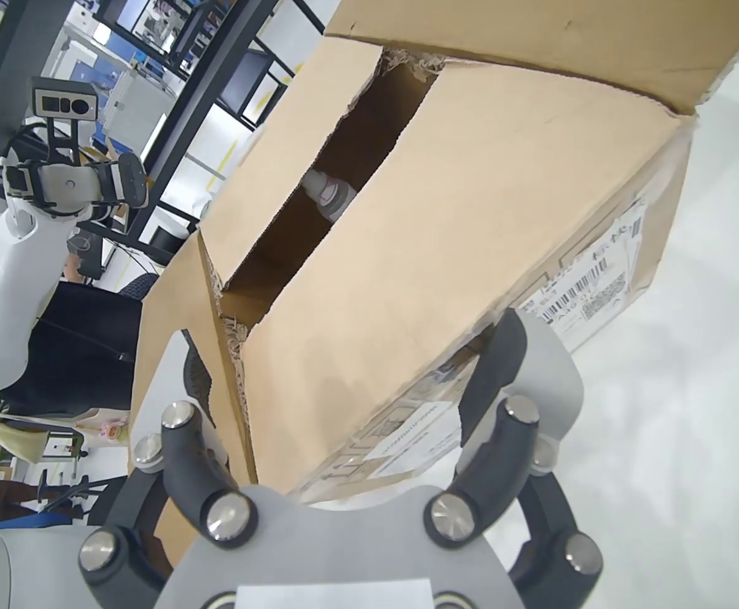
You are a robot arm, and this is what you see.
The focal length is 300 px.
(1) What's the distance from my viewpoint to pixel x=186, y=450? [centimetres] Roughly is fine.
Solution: 7 centimetres from the camera.
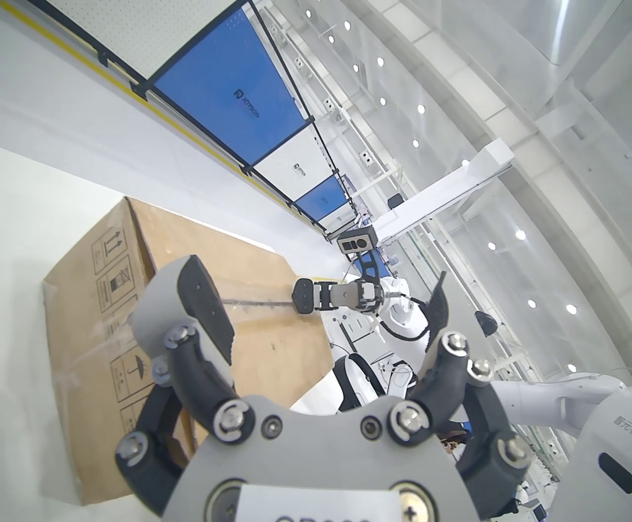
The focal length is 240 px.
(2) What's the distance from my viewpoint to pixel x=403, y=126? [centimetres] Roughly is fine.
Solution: 822 centimetres from the camera.
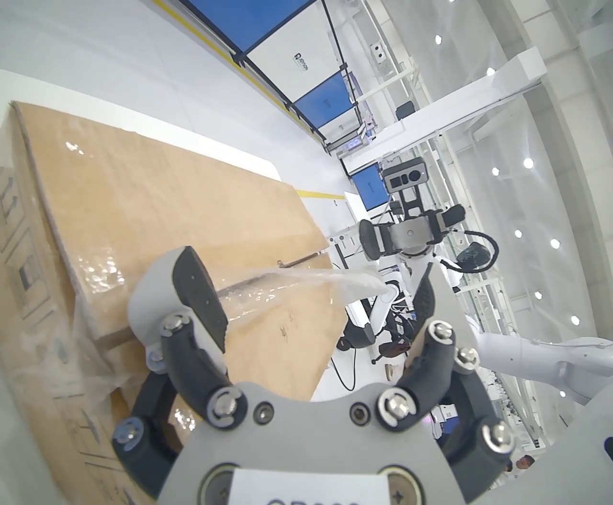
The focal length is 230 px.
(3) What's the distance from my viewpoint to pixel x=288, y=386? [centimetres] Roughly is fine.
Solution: 19 centimetres from the camera.
